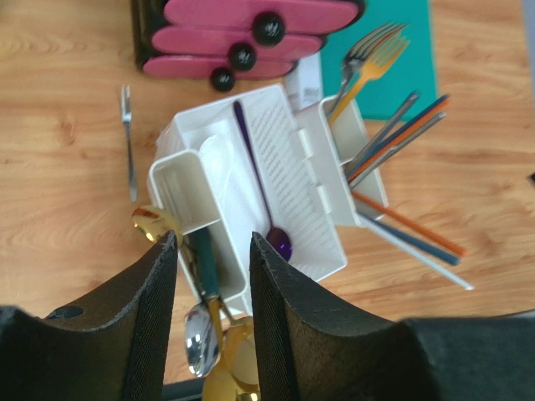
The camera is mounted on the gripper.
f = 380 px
1. In this image, how far are the gripper's fingertips from the purple spoon located at column 283, row 239? Roughly is fine.
about 30 centimeters
2. On which side, left or right, of the fingers is the teal handle located at column 200, row 236?
left
3. Approach-axis distance from fingertips to the teal handle located at column 200, row 236, please. Roughly is fine.
about 10 centimeters
